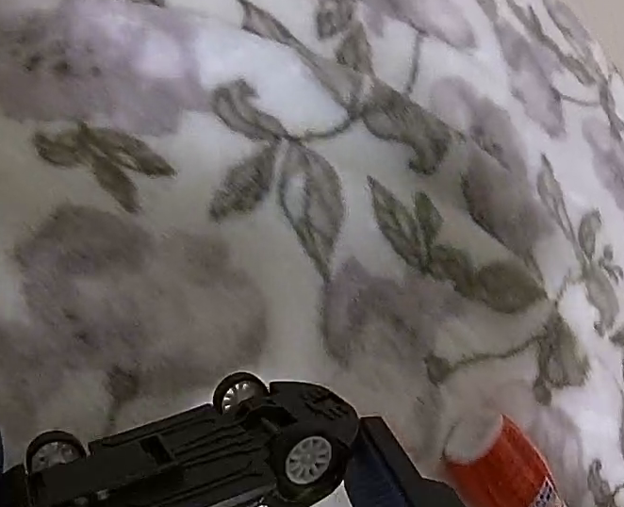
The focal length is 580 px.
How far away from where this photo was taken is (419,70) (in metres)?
0.224

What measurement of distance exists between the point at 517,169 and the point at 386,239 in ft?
0.302

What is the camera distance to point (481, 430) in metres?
0.172

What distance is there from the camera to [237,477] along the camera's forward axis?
9.7cm

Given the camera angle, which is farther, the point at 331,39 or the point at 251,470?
the point at 331,39

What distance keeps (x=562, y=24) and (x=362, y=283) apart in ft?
0.856

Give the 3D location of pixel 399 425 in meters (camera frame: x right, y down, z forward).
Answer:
(0.028, 0.051, 0.171)

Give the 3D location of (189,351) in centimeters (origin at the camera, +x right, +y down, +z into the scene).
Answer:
(-3.0, 2.5, 14.2)

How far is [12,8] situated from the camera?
13.3cm

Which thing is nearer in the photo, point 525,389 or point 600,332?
point 525,389

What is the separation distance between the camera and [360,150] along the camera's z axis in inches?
7.44

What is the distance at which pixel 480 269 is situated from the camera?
205 mm

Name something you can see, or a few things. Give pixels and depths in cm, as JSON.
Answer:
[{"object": "black toy car", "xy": [171, 494], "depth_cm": 9.1}, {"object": "bottle", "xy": [500, 467], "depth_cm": 16.6}]

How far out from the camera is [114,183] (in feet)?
0.471

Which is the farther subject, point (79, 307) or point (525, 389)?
point (525, 389)

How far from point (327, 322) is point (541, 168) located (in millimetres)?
147

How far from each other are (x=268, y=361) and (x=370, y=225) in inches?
2.26

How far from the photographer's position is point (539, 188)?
0.810ft
